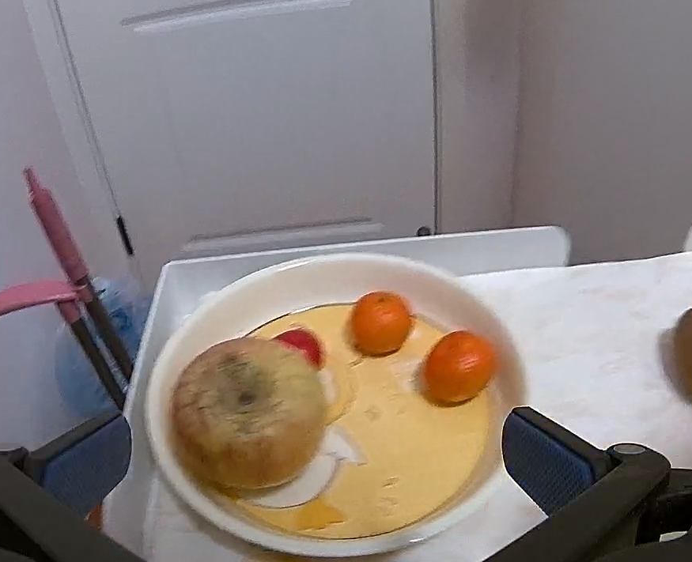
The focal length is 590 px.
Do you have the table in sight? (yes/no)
yes
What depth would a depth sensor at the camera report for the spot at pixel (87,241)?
1.281 m
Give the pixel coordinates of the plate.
(476,311)
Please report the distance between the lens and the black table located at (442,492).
no black table in this image
